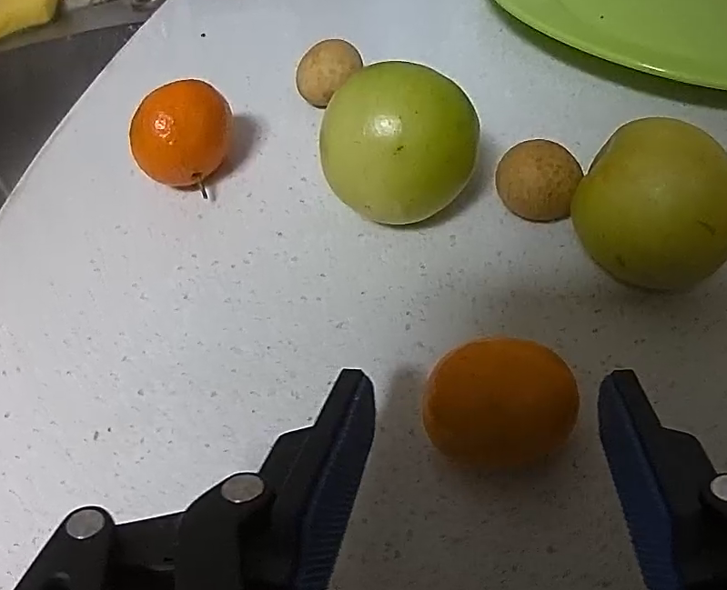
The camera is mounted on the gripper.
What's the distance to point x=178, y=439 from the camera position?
~0.152 meters
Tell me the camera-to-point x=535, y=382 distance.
~0.116 meters
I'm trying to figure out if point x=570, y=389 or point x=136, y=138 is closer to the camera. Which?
Point x=570, y=389
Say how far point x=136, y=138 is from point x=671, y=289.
~0.185 meters
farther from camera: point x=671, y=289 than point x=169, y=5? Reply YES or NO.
NO
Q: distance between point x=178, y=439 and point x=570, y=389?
~0.107 meters
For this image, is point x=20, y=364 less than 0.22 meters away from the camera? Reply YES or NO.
YES
